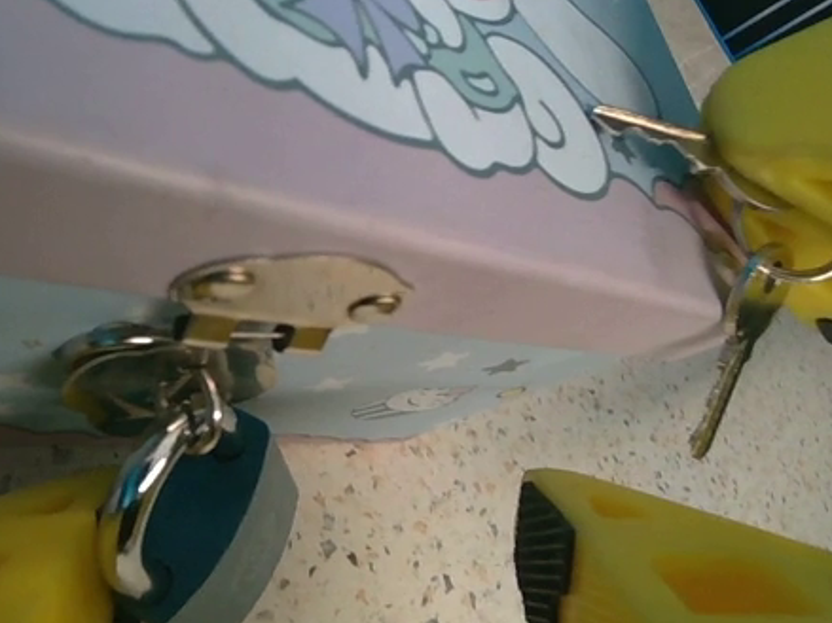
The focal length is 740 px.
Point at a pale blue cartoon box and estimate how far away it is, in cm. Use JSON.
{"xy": [69, 46], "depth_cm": 4.4}
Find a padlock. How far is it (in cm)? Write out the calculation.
Pixel: (196, 519)
Edges: (129, 613), (268, 431)
Apparent size = sqrt((268 - 129)^2 + (613 - 431)^2) = 229 px
Physical size ≈ 2.4 cm
Depth = focal length * physical size / apparent size = 740 * 2.4 / 229 = 7.8 cm
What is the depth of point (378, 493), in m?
0.14
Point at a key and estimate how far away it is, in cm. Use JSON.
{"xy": [757, 298], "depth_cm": 9.6}
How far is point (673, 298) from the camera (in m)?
0.08
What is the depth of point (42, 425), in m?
0.09
